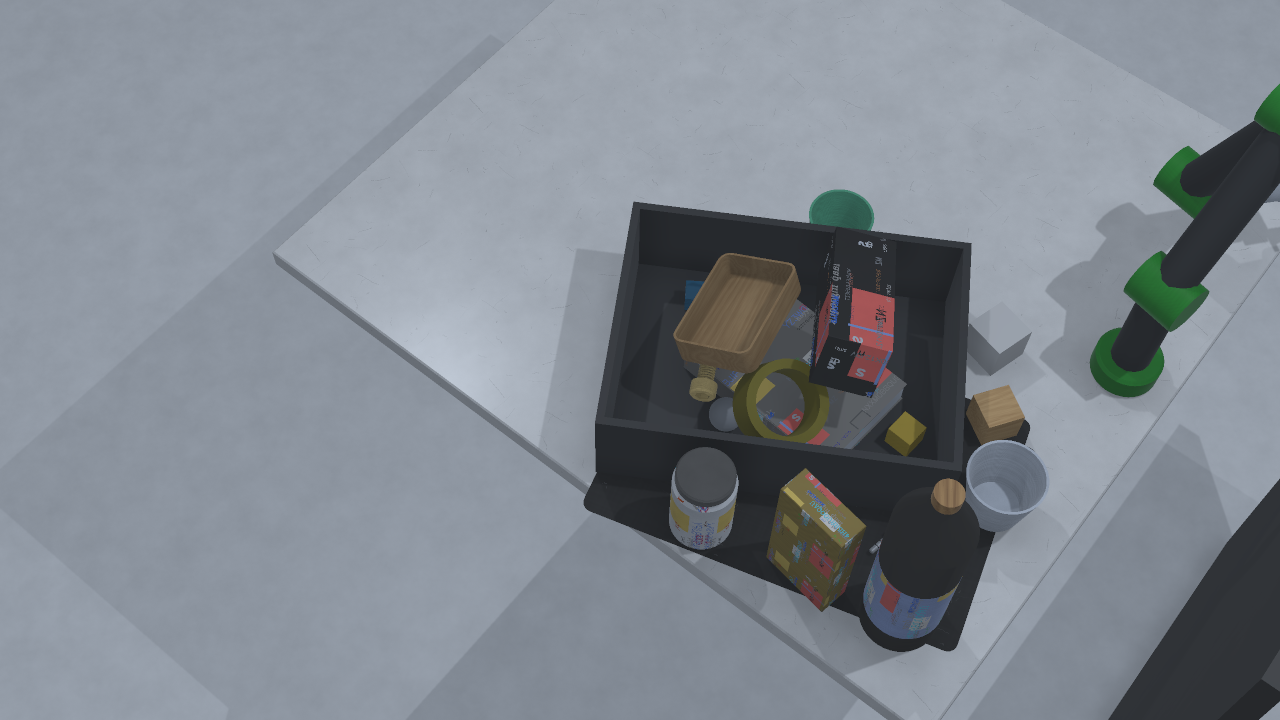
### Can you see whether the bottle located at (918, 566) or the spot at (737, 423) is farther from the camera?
The spot at (737, 423).

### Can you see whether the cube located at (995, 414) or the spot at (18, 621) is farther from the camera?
The spot at (18, 621).

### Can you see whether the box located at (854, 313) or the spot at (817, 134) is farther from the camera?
The spot at (817, 134).

